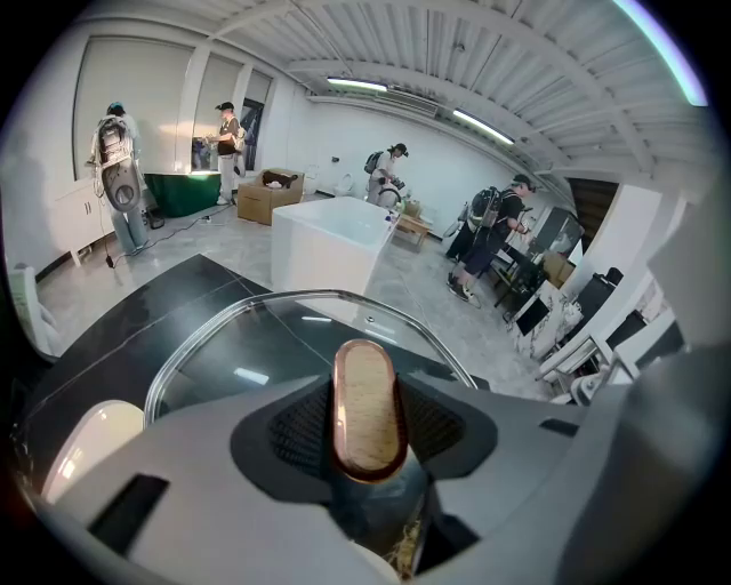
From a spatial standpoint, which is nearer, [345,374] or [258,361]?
[345,374]

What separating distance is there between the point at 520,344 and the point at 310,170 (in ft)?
18.18

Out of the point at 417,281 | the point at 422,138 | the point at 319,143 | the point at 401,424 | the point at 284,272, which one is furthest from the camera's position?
the point at 319,143

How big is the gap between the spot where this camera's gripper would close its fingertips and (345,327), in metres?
0.10

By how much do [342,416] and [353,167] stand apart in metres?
4.78

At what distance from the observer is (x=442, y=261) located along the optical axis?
3.00 metres

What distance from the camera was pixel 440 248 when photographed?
362.7 cm

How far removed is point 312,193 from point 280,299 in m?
4.91

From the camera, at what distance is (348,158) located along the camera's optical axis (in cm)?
359.5

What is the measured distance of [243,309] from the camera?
0.553 ft

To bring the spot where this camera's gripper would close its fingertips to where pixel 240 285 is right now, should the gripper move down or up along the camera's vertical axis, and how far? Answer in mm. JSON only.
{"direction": "up", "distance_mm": 61}

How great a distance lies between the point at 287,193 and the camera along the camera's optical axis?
2015mm

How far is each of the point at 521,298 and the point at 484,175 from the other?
2923 millimetres

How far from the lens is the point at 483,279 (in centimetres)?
296.4

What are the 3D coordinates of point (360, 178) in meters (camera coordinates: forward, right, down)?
(3.824, -0.084, -2.782)

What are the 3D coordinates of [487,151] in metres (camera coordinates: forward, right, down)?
(2.629, 2.680, -3.034)

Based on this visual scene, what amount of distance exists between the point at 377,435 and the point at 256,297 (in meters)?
0.18

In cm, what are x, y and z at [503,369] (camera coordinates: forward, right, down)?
(128.2, 132.1, 75.0)

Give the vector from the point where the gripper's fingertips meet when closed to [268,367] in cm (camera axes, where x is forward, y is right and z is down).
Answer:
(2.7, -9.4, 1.6)

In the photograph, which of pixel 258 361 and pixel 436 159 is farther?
pixel 436 159

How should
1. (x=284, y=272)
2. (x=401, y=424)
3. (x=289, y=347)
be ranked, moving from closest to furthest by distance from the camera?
(x=401, y=424)
(x=289, y=347)
(x=284, y=272)

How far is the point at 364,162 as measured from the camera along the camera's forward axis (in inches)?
141.14

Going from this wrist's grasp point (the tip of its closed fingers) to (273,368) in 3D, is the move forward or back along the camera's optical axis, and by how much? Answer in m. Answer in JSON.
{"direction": "forward", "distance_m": 0.028}

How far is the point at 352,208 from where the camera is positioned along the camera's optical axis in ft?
6.04

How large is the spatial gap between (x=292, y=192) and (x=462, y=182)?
364.3 cm

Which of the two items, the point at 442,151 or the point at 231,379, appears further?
the point at 442,151

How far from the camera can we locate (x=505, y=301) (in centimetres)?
244.4
